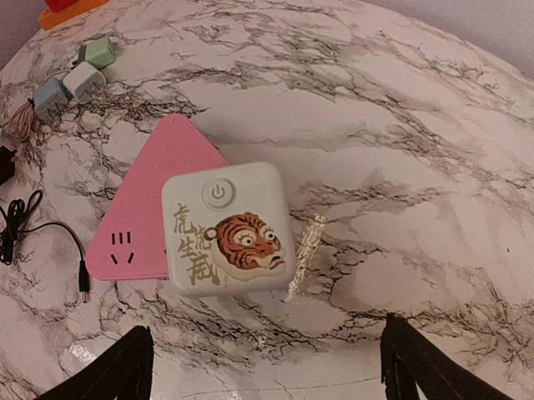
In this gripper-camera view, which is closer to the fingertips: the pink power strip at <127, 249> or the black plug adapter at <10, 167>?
pink power strip
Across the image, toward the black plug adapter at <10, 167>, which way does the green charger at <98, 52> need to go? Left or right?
left
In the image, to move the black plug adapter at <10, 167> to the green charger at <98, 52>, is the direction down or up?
up
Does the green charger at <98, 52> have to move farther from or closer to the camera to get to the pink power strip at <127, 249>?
closer
